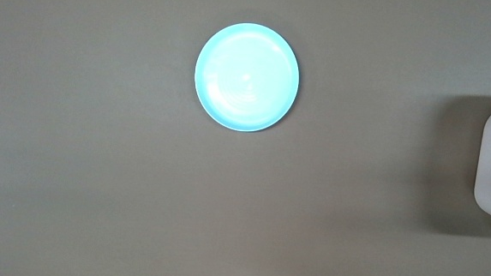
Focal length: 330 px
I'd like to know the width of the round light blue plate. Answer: 188 millimeters
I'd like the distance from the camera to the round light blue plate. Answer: 597 millimeters
